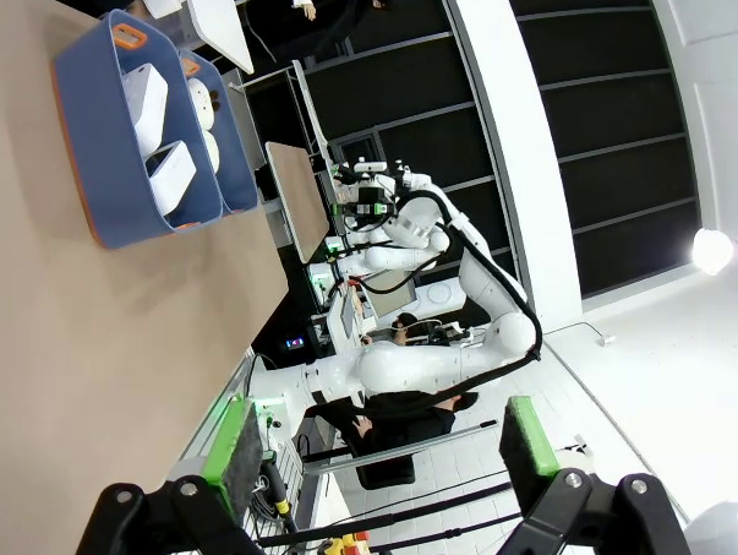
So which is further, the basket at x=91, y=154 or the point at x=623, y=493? The basket at x=91, y=154 lies farther out.
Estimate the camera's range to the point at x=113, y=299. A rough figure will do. Around 430 mm.
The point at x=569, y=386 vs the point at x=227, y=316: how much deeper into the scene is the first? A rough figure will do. About 2049 mm.
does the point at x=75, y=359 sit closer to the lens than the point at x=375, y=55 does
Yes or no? yes
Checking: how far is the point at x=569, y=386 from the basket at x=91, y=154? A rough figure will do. The distance is about 3037 mm.
